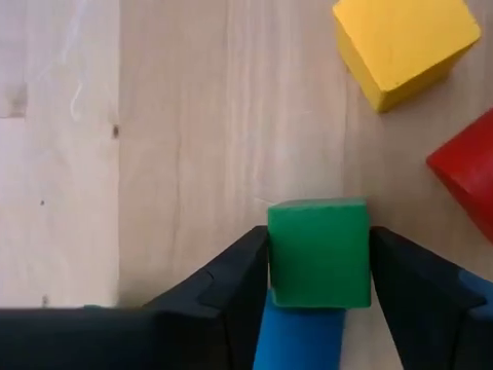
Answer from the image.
Operator: If this photo were flipped top-to-bottom, would the green block at <317, 226> be to the left or right of the yellow cube at <404, 37>?
Robot: left
Operator: In 'from the camera, the yellow cube at <404, 37> is on the ___ of the green block at <317, 226>', which option is correct, left or right?
Robot: right
